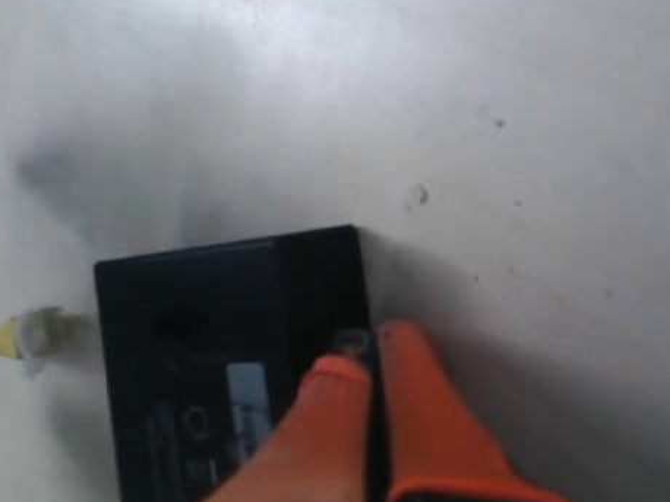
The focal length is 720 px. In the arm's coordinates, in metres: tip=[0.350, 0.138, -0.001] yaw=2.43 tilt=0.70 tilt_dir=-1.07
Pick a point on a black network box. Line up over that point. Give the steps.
Black network box: at (195, 349)
Where the gripper would land: (428, 356)
Gap right in the picture: about -0.031 m
Gap up in the picture: about 0.002 m
Picture right, in the arm's axes = (cos(yaw), sin(yaw)) = (cos(2.43), sin(2.43)) = (-0.757, 0.653)
Picture up, in the arm's axes = (-sin(yaw), cos(yaw)) = (-0.653, -0.757)
Move = gap right * picture right + gap up * picture up = -0.031 * (-0.757, 0.653) + 0.002 * (-0.653, -0.757) = (0.022, -0.022) m
Target = tip + move = (0.350, 0.138) + (0.022, -0.022) = (0.372, 0.116) m
Length of the move = sqrt(0.022^2 + (-0.022)^2) = 0.031 m
Lined up to begin with (within 0.02 m)? 0.031 >= 0.02, so no
